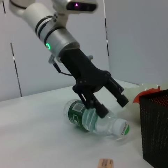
Distance from the bottle located at x=94, y=120 to the point at x=16, y=69? Answer: The segment joining the point at x=16, y=69 and the bottle located at x=94, y=120 has a length of 0.514 m.
closer one? the point at x=114, y=42 / the bottle located at x=94, y=120 Answer: Comparing the point at x=114, y=42 and the bottle located at x=94, y=120, the smaller distance from the camera belongs to the bottle located at x=94, y=120.
Which lies at the greater depth: the point at x=155, y=67 or the point at x=17, y=125? Answer: When the point at x=155, y=67 and the point at x=17, y=125 are compared by camera distance, the farther is the point at x=155, y=67.
